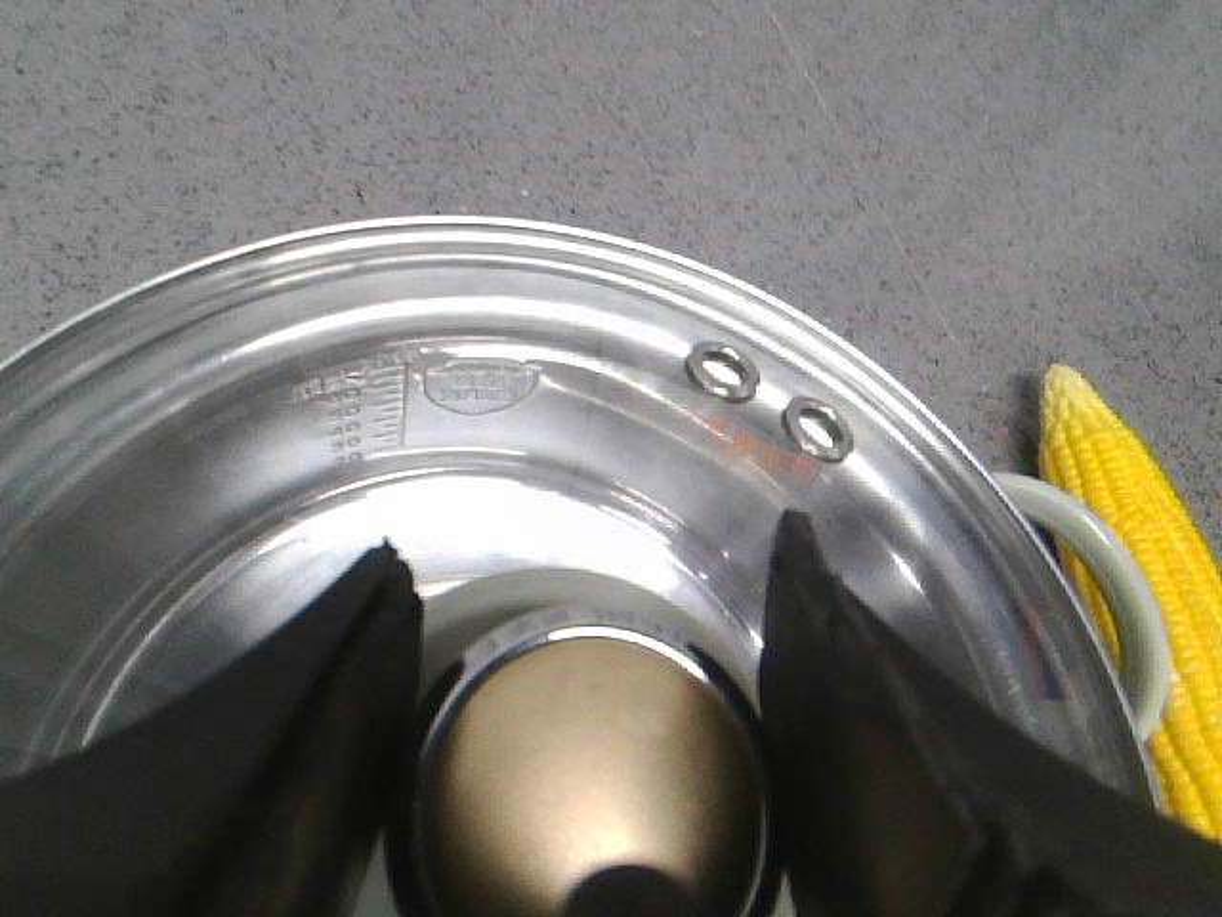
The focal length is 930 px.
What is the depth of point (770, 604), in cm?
12.2
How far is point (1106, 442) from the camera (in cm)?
34.9
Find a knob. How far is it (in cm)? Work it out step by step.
Pixel: (592, 767)
Edge pixels: (419, 762), (760, 762)
Span in pixels = 760 − 419 = 341 px
True span ≈ 3.7 cm
Distance from the camera = focal length × true span ÷ span in pixels = 930 × 3.7 ÷ 341 = 10.1 cm
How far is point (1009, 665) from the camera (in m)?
0.20
